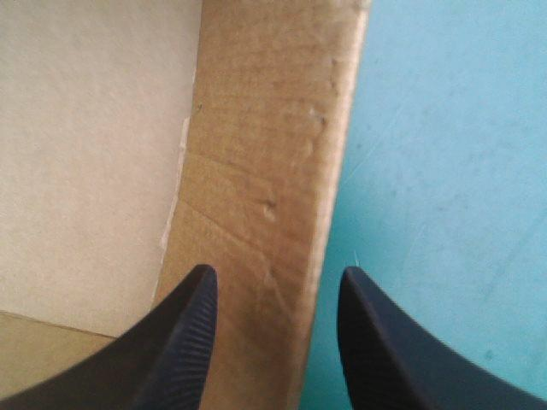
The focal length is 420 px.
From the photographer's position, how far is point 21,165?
8.51 inches

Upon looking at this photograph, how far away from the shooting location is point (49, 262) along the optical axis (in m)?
0.220

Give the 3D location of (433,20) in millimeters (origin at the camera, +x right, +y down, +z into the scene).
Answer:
(73, -74, 192)

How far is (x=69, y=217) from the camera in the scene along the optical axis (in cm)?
21.7

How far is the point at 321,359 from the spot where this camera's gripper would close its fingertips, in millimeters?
105

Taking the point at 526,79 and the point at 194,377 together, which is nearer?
the point at 194,377

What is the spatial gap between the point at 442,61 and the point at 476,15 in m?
0.024

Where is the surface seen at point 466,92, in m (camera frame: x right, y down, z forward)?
(0.088, -0.042, 0.193)

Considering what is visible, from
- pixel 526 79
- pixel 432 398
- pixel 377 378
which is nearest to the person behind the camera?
pixel 432 398

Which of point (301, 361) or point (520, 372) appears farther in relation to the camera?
point (520, 372)

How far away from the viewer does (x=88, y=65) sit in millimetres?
210

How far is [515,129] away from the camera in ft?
0.630

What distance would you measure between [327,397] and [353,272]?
0.127 m

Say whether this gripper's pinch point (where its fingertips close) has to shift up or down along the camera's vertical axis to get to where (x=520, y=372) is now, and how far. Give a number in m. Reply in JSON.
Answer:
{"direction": "down", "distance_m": 0.056}

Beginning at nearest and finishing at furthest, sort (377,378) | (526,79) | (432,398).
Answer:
1. (432,398)
2. (377,378)
3. (526,79)

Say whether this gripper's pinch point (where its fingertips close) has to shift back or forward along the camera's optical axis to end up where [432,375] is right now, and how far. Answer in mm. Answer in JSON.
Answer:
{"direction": "back", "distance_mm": 52}

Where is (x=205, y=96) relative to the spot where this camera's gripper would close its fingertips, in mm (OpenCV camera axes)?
(-31, -71, 63)

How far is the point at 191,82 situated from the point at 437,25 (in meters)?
0.116

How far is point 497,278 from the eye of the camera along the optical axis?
0.198 meters

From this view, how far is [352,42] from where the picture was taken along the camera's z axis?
101 millimetres

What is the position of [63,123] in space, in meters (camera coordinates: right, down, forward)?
(-0.104, -0.031, 0.213)

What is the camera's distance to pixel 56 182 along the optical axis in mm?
216

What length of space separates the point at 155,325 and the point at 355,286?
48 millimetres

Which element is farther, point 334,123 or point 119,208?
point 119,208

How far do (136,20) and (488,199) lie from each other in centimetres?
18.6

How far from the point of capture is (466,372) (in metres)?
0.071

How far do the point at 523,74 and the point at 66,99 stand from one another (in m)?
0.216
